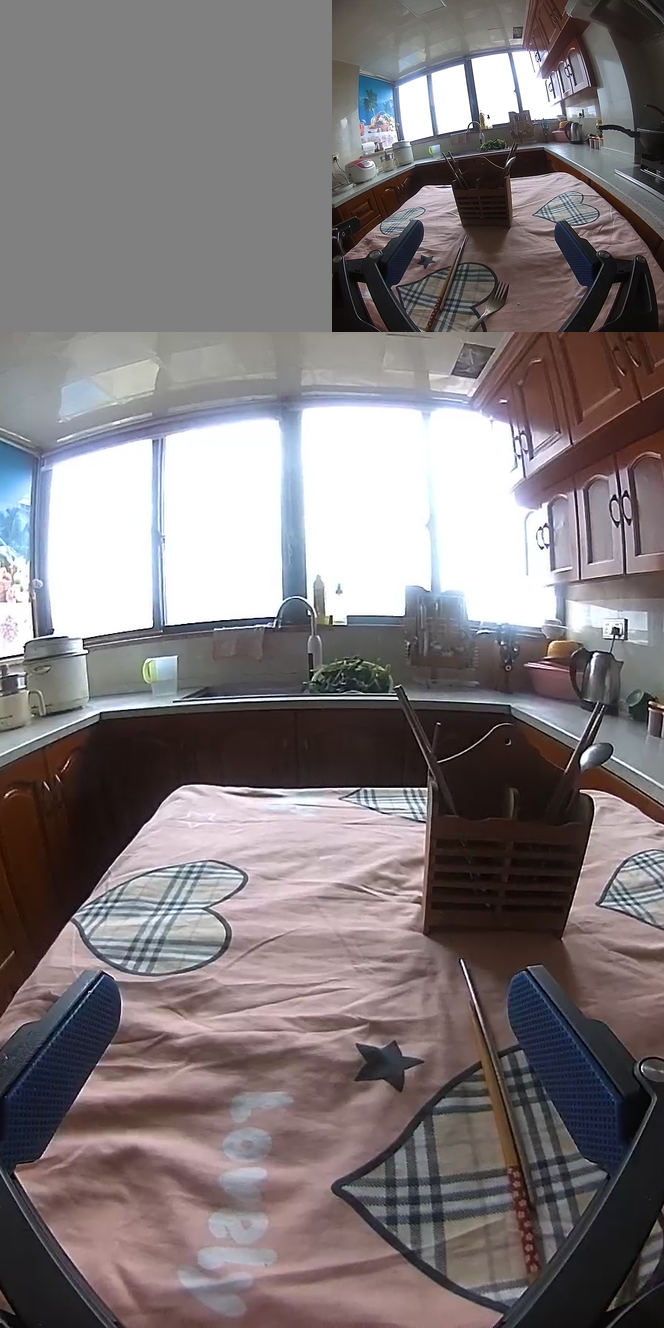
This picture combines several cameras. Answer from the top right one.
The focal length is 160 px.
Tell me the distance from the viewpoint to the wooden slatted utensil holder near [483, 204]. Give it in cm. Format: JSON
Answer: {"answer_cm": 40.1}
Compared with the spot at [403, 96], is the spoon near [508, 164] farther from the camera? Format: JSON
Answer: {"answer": false}
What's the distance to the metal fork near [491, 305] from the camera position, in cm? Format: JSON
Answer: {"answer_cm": 17.6}
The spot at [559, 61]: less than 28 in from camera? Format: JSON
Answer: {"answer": false}
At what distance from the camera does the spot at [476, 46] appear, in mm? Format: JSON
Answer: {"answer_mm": 1775}
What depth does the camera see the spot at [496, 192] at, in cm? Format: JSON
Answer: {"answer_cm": 38.7}
